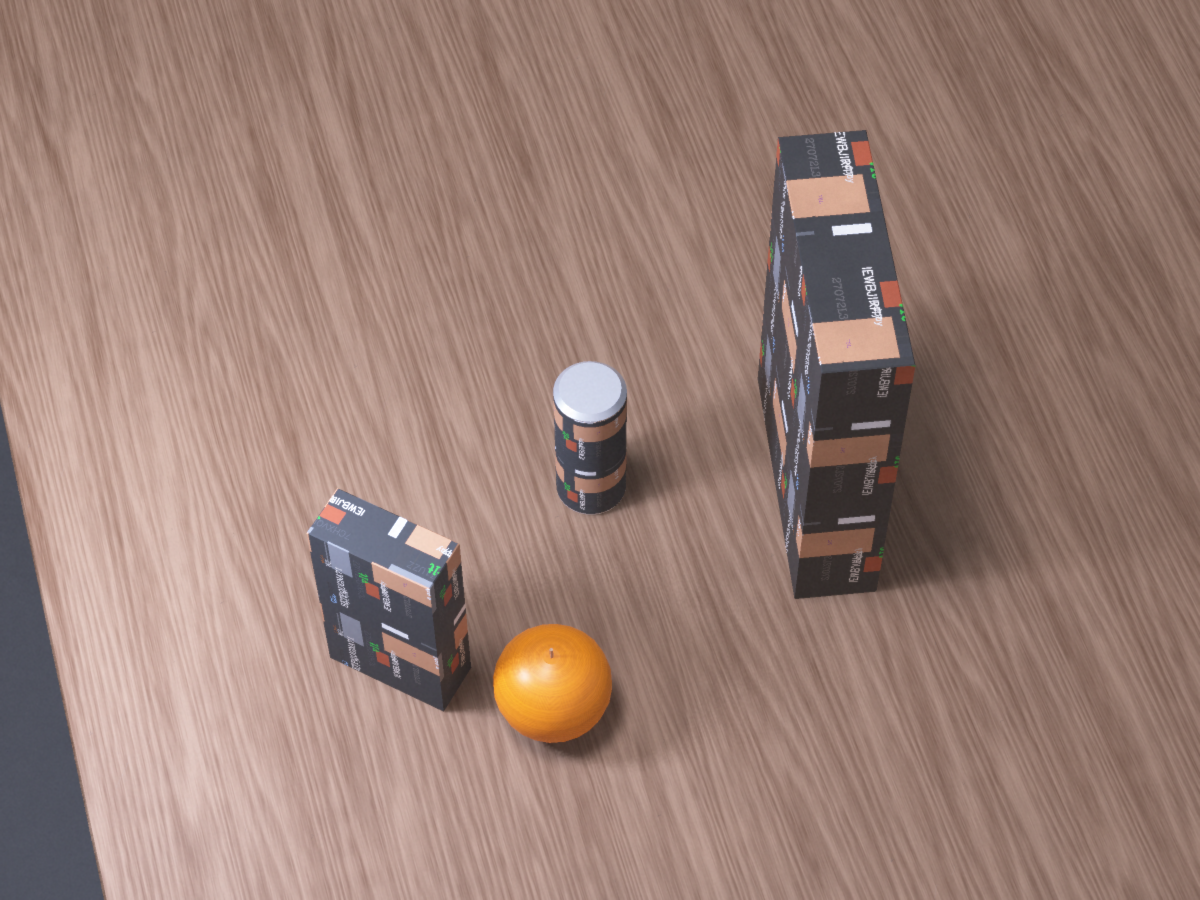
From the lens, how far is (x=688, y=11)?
2.235 m

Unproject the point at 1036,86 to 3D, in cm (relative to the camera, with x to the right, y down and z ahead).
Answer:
(37.0, -30.8, 218.7)

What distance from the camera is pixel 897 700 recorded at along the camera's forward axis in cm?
186.7

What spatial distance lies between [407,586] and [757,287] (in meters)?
0.482

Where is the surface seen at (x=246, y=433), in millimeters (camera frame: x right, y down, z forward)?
(-273, -13, 1996)

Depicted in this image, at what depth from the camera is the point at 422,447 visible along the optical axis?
1.988 metres

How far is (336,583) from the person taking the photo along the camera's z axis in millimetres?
1780

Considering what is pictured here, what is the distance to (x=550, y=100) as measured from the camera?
7.151 ft

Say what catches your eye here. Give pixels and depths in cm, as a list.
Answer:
- can [590, 437]: 186.1 cm

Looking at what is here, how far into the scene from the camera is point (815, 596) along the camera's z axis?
1.912m

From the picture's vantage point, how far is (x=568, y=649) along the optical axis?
1804mm

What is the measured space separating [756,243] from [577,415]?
0.322m

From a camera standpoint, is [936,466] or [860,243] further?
[936,466]

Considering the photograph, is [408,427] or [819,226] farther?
[408,427]

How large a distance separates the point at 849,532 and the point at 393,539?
0.333 metres

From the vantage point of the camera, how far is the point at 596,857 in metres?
1.800

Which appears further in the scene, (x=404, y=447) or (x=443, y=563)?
(x=404, y=447)

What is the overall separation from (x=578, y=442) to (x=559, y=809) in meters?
0.264
